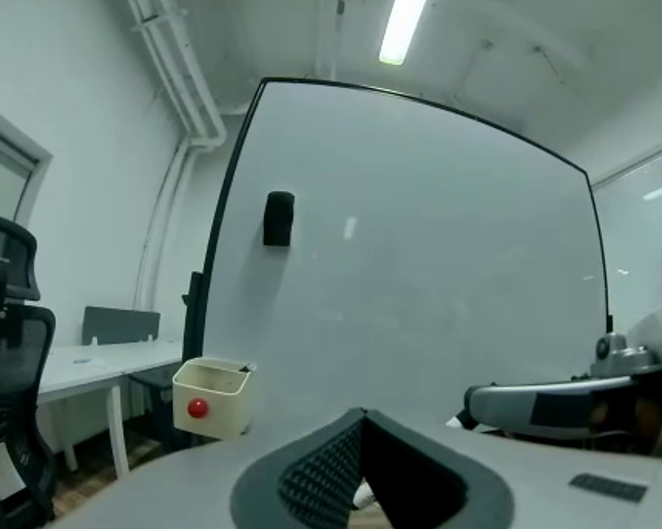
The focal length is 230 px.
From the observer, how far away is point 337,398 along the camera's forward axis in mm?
403

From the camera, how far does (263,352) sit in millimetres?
423

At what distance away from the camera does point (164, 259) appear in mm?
2012

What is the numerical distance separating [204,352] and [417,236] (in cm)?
50.2

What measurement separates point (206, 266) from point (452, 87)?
2949mm

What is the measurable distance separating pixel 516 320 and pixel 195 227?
8.151ft

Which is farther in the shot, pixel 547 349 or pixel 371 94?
pixel 371 94

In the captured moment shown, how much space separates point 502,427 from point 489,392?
2.5cm

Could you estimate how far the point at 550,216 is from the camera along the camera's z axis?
0.521 metres

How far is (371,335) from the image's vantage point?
433 millimetres

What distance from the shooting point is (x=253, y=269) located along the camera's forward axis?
0.460m

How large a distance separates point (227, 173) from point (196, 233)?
192.2 centimetres

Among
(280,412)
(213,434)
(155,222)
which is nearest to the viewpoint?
(213,434)

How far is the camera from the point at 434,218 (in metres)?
0.495

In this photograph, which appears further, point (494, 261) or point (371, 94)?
point (371, 94)

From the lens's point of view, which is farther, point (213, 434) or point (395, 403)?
point (395, 403)

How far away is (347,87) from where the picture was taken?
587mm

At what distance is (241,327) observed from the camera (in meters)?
0.433

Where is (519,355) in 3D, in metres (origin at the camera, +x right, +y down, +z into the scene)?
(0.453, 0.212, 0.427)

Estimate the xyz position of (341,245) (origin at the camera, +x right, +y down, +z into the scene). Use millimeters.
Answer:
(21, -38, 473)

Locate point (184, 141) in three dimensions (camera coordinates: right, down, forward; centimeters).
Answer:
(-152.0, -129.4, 215.0)

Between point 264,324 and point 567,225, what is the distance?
0.898 metres

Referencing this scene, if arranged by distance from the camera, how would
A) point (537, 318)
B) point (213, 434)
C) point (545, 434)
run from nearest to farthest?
point (545, 434) → point (213, 434) → point (537, 318)
